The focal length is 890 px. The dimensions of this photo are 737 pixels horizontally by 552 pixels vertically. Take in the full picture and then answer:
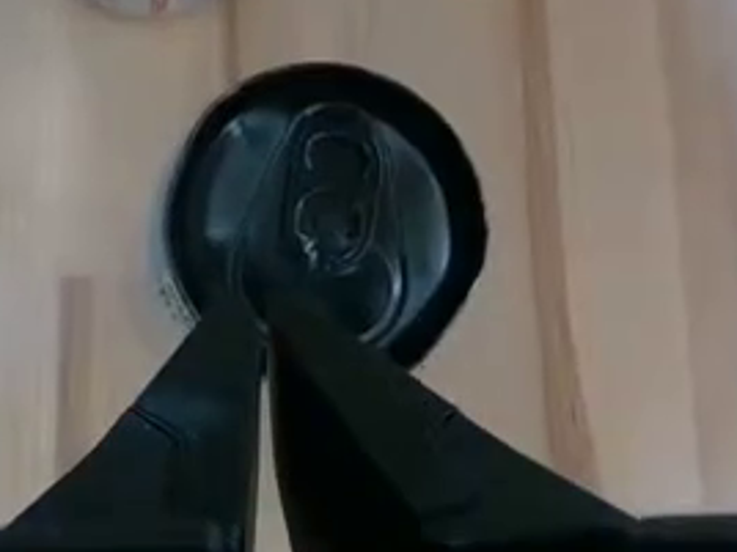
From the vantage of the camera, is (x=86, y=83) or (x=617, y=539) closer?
(x=617, y=539)

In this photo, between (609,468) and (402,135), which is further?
(609,468)

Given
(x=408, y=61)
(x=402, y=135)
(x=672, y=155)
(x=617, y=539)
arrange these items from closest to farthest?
1. (x=617, y=539)
2. (x=402, y=135)
3. (x=408, y=61)
4. (x=672, y=155)

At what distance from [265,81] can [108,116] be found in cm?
16.0

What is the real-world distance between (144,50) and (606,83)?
16.9cm

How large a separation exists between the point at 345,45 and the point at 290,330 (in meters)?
0.239

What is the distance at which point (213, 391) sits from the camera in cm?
7.8

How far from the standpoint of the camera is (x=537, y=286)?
1.078ft

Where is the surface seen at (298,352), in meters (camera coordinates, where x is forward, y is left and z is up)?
(0.089, 0.007, -0.007)

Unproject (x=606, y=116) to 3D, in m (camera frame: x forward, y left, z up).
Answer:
(0.342, -0.084, 0.059)

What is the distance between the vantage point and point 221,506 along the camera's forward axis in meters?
0.061

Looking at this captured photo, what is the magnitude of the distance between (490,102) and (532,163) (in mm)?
26

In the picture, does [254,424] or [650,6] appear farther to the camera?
[650,6]

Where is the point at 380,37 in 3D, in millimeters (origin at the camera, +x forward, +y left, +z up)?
(320, -4, 86)

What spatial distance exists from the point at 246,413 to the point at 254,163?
0.076m

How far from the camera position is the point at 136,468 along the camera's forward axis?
2.53 inches

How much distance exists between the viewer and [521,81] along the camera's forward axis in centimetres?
33.4

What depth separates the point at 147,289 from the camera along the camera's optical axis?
289 mm

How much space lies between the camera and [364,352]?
9.0 centimetres

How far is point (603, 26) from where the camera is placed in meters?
0.345

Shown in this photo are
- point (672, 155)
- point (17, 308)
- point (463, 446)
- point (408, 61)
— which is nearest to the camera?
point (463, 446)

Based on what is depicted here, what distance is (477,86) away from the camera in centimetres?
32.9

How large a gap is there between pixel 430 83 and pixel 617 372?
119 mm
